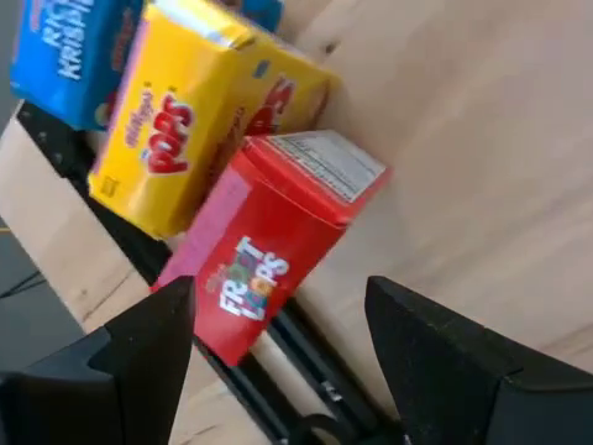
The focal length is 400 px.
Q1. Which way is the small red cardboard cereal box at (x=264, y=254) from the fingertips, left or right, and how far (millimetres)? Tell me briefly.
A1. That's 6 millimetres to the left.

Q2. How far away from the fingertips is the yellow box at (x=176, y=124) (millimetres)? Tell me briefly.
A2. Around 62 millimetres, I'd say.

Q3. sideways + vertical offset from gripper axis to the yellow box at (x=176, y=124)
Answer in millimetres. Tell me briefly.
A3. It's 33 millimetres to the left and 43 millimetres up.

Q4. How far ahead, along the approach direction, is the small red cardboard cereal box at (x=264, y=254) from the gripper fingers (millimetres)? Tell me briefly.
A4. The small red cardboard cereal box at (x=264, y=254): 18 millimetres.

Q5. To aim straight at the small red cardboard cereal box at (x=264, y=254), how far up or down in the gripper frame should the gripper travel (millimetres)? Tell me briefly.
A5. A correction of 5 millimetres up.

